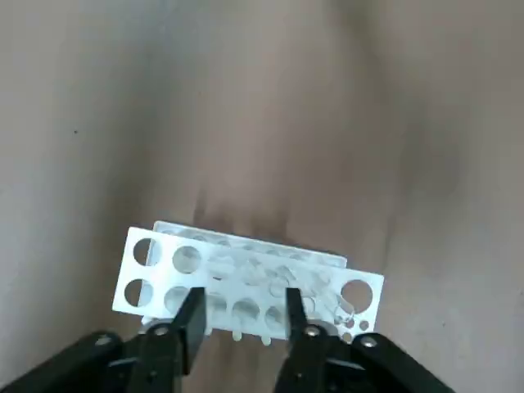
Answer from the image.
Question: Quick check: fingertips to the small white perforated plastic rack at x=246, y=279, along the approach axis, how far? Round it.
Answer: Approximately 11cm.

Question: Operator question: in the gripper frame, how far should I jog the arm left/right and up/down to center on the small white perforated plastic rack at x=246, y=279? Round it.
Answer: Left 1cm, down 3cm.

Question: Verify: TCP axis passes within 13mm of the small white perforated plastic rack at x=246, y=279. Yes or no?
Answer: No.

